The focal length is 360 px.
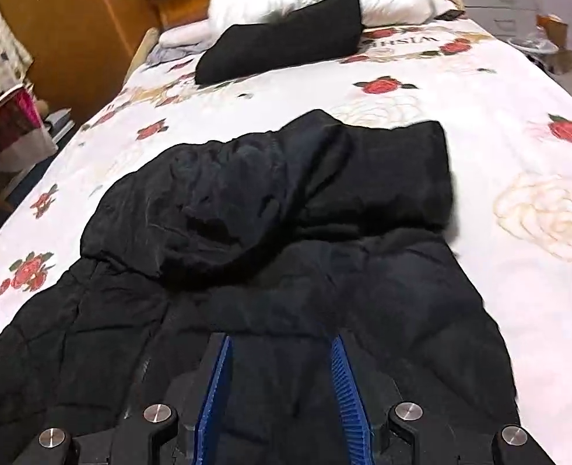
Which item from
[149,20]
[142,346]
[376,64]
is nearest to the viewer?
[142,346]

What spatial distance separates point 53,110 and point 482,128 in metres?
2.04

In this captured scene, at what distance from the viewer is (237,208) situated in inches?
13.57

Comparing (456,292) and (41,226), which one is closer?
(456,292)

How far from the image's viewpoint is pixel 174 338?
0.26m

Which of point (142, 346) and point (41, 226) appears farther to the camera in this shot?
point (41, 226)

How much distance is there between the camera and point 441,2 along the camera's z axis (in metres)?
1.17

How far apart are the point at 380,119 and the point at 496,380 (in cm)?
52.0

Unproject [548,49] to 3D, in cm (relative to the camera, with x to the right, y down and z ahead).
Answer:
(106.0, -75.8, 101.9)

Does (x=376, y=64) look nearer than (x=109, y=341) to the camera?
No

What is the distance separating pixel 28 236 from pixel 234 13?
1.06 metres

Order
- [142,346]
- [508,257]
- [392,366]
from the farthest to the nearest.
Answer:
[508,257] → [142,346] → [392,366]

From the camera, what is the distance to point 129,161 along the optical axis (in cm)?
76.0

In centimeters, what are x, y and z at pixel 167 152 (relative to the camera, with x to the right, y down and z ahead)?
(-16.5, -11.3, 47.6)

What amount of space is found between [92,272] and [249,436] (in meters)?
0.32

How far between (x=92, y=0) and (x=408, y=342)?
1.84 m

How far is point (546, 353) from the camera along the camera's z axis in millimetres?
192

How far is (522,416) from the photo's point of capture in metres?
0.16

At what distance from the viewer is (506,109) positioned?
0.54 meters

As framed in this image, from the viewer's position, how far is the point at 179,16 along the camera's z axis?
166.4 centimetres

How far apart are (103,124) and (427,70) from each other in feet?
3.36

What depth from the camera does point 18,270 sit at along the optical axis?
0.56 metres

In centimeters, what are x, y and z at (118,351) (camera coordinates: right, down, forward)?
(-13.7, 9.6, 25.9)
